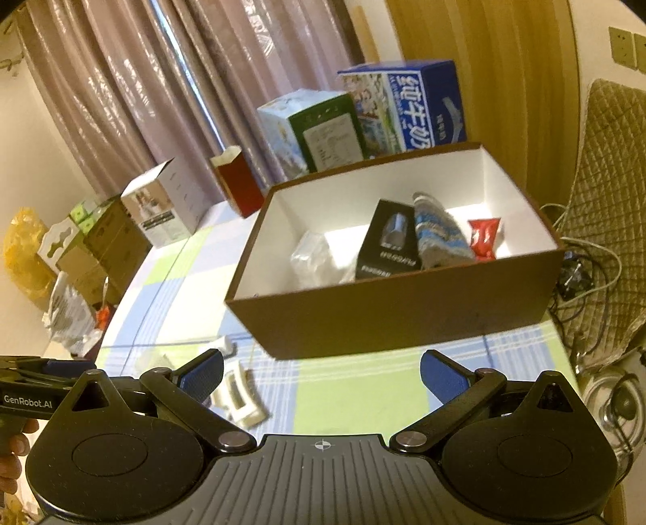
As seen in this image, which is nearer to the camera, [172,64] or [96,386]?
[96,386]

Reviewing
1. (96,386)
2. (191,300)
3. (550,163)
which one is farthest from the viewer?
(550,163)

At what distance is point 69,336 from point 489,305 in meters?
1.425

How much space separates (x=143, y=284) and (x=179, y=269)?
0.117 metres

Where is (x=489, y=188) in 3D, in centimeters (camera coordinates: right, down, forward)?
(25.7, -14.0, 39.9)

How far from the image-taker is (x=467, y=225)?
427 millimetres

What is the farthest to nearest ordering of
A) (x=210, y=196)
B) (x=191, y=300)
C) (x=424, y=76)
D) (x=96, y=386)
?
(x=210, y=196) → (x=191, y=300) → (x=424, y=76) → (x=96, y=386)

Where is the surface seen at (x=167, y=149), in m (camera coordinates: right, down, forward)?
(-0.853, -0.723, 1.409)

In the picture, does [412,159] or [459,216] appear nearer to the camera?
[412,159]

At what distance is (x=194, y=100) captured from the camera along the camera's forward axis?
1215 mm

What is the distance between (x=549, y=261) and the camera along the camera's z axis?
0.711 ft

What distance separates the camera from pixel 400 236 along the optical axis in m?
0.380

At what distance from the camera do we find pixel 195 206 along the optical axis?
73.9 cm

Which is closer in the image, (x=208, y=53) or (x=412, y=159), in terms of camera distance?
(x=412, y=159)

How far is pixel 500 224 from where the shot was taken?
386mm

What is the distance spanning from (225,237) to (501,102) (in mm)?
730

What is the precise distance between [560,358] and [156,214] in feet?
2.701

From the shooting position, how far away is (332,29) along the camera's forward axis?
101.3 cm

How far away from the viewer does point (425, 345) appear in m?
0.326

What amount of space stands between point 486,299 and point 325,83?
1.382m

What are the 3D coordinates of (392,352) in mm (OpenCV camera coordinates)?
(81, 83, 335)

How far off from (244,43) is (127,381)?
5.026ft

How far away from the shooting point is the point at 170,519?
1.26 inches
